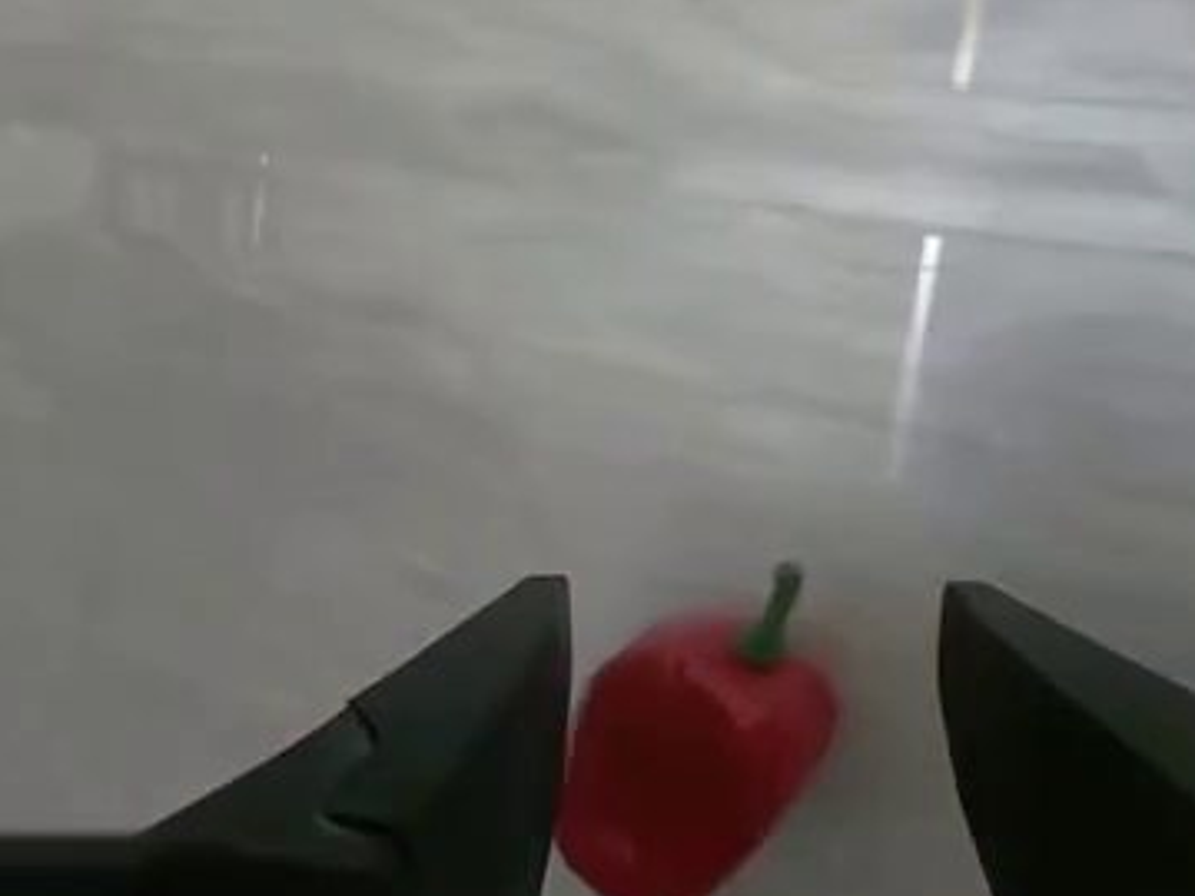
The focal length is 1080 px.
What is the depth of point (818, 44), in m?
0.137
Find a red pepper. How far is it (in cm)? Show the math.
Position in the image: (705, 725)
Edges: (571, 866), (785, 653)
Span in pixels = sqrt((785 - 571)^2 + (866 - 653)^2) = 302 px
True span: about 3.5 cm
Distance from the camera = focal length * true span / span in pixels = 1080 * 3.5 / 302 = 12.5 cm
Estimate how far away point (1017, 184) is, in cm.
12.9
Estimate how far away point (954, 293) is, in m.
0.131
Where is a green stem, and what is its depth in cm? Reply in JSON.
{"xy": [765, 645], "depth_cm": 12.6}
